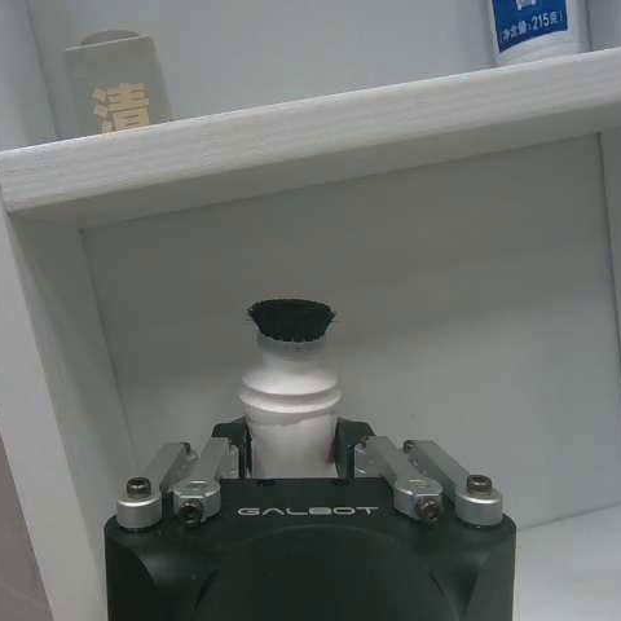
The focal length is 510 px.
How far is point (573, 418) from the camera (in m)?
0.269
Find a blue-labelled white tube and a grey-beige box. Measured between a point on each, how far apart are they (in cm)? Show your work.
Blue-labelled white tube: at (537, 29), depth ≈ 21.9 cm
Grey-beige box: at (117, 80), depth ≈ 17.9 cm
Offset in the image plane ≈ 17.6 cm
Depth offset = 21.9 - 17.9 = 4.0 cm
Total distance = sqrt(offset in the image plane^2 + depth offset^2) = sqrt(17.6^2 + 4.0^2) = 18.0 cm
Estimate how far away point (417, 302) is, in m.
0.250
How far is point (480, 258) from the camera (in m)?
0.252
